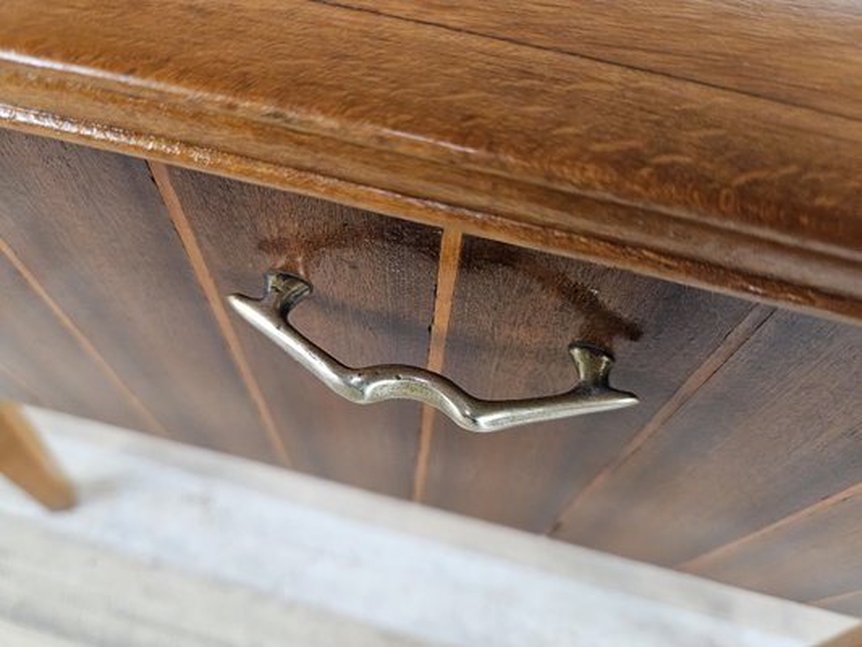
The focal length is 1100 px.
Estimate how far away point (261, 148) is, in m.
0.238
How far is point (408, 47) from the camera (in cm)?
23.7
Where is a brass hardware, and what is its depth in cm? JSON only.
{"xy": [426, 379], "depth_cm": 28.9}
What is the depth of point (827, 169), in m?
0.228
